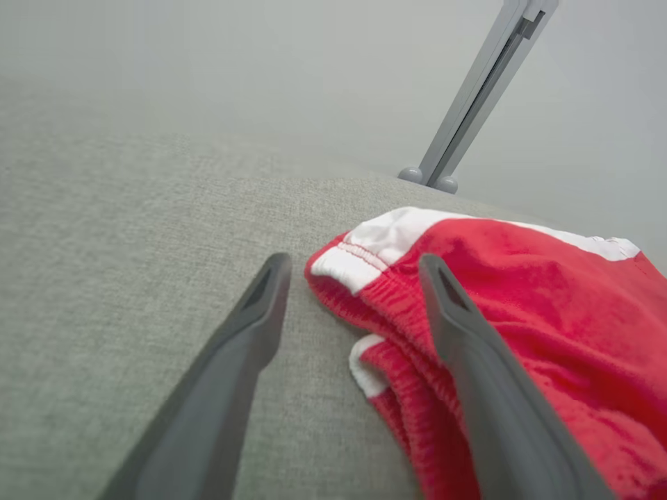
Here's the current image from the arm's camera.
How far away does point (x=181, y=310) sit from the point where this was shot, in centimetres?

13.0

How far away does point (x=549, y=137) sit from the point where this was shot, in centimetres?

50.2

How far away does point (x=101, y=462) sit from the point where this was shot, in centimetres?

9.3

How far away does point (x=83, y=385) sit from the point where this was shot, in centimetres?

10.5

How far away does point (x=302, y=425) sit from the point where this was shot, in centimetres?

11.2

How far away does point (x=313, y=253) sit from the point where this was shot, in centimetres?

17.1

